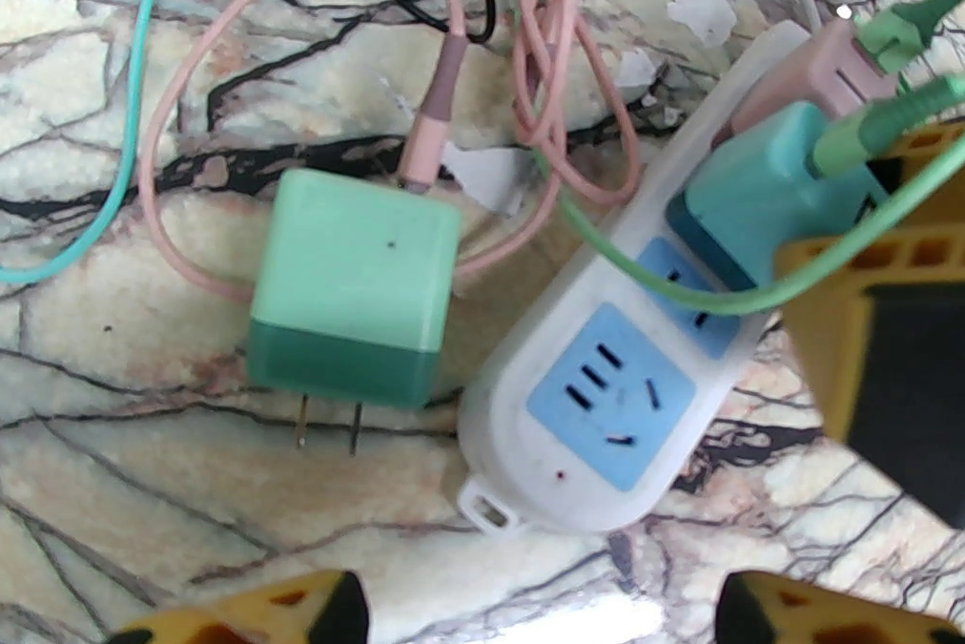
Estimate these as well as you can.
Operator: If a hook dragged the teal plug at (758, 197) horizontally until it lined up with the picture's centre, would it move right or left?
Robot: Left.
Operator: From the camera's view, which of right or left makes the statement 'the teal plug lies to the ___ of the white power strip' true?
Robot: Right.
Operator: If the frame were rotated by two half-turns, where would the white power strip sit relative to the green adapter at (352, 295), left or right?
Robot: Right.
Operator: If the photo were read like a map with north at the top, which of the white power strip or the teal plug would be further south?
Robot: The white power strip.
